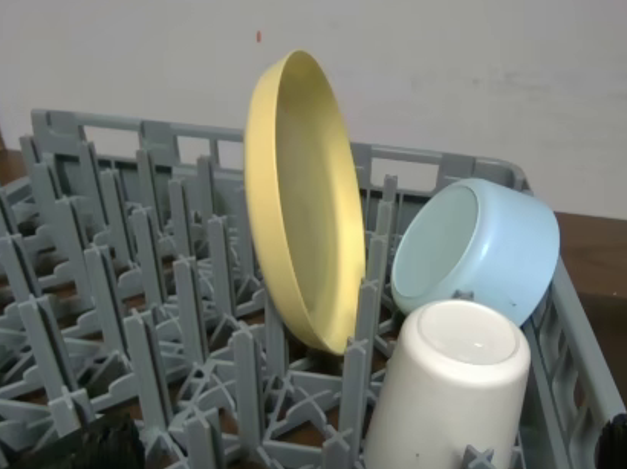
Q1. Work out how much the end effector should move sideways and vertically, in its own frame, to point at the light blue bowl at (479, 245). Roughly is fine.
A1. 0.06 m right, then 0.04 m down

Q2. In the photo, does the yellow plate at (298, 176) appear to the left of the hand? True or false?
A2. true

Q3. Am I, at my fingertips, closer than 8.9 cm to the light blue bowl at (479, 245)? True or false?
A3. false

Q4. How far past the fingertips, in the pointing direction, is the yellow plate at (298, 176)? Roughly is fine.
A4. approx. 0.26 m

